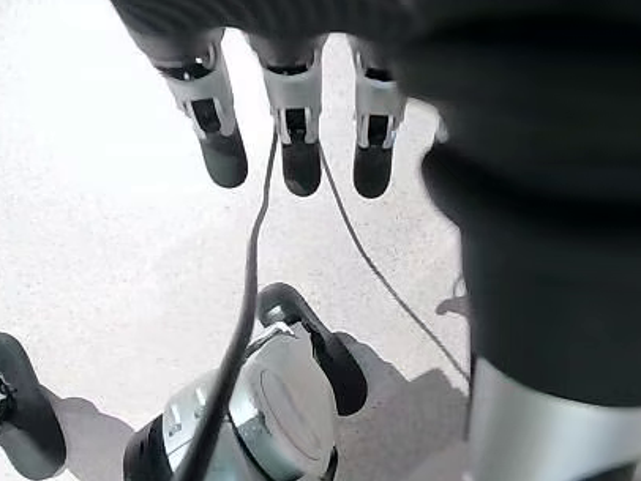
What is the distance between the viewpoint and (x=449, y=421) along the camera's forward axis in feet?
1.983

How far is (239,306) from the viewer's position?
62.4 centimetres

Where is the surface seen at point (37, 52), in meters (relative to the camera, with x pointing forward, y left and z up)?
(0.643, 0.343, 0.221)

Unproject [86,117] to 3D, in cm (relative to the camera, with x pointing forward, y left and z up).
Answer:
(63.7, 28.8, 14.7)

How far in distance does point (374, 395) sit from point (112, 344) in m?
0.350

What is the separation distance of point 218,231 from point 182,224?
46mm

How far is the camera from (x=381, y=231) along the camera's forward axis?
621 mm

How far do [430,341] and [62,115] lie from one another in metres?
0.536

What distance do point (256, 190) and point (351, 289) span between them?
17.2 centimetres

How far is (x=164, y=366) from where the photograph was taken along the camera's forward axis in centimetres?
62.4

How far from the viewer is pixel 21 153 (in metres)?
0.639

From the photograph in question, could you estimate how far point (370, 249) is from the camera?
621mm

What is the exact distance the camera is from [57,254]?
633 mm

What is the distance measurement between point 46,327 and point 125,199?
7.77 inches

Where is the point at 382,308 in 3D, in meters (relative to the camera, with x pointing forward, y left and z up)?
(0.618, -0.079, -0.086)

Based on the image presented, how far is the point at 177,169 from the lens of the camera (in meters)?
0.631

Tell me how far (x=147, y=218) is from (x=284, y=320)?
0.216 m

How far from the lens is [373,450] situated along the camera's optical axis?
609 mm
